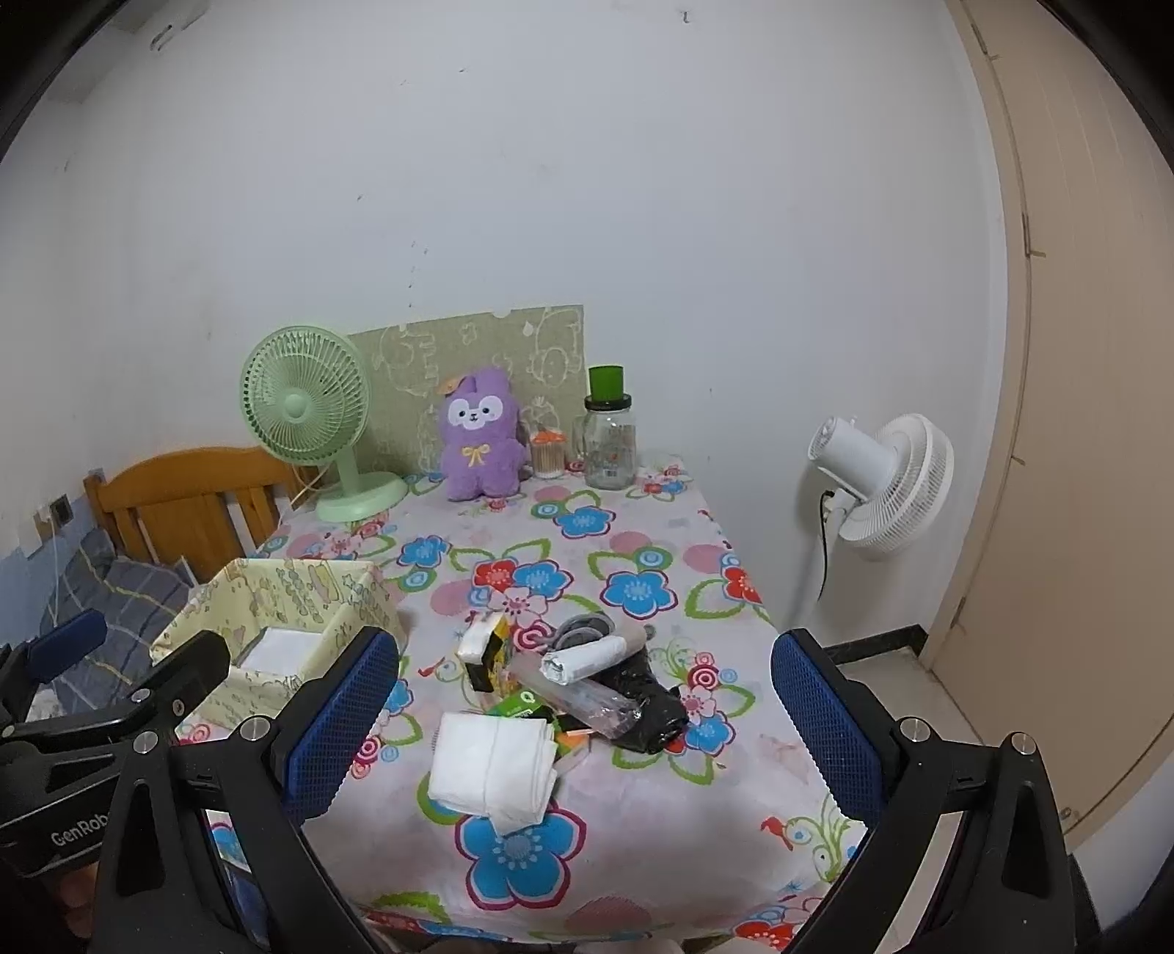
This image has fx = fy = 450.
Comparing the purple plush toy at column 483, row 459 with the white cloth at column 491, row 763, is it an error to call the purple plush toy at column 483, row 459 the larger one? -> no
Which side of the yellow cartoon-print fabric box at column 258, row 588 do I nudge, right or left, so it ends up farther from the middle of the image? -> right
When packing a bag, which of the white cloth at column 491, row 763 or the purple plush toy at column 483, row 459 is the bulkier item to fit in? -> the purple plush toy
